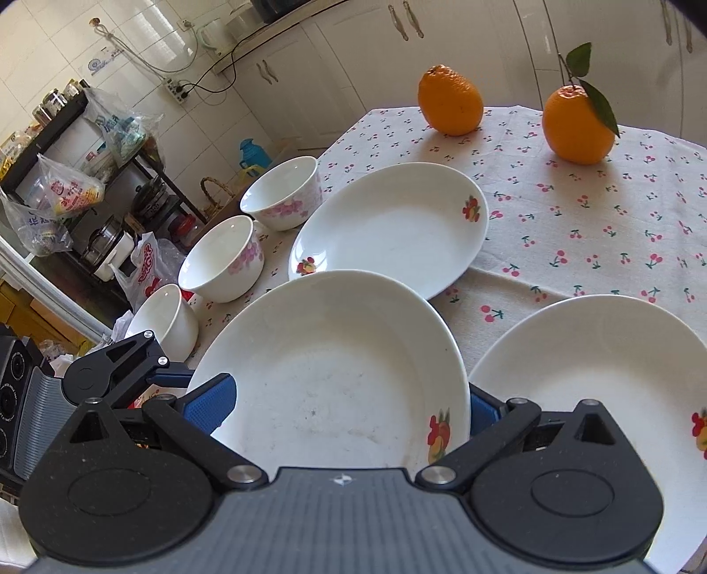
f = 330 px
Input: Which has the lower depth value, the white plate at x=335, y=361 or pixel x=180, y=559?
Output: Pixel x=180, y=559.
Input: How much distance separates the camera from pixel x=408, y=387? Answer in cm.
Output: Roughly 14.4 cm.
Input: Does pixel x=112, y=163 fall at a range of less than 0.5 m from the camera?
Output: No.
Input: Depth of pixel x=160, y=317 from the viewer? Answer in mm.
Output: Roughly 370 mm.
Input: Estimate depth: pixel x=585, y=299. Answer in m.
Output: Roughly 0.154 m.
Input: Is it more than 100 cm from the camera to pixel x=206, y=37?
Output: Yes.
